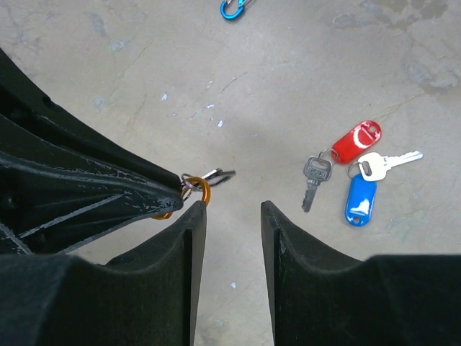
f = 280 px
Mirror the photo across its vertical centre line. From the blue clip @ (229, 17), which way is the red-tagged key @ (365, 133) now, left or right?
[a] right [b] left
b
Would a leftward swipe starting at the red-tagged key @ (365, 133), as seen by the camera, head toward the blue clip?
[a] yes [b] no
a
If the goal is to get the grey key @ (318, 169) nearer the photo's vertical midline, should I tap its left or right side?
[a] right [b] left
a
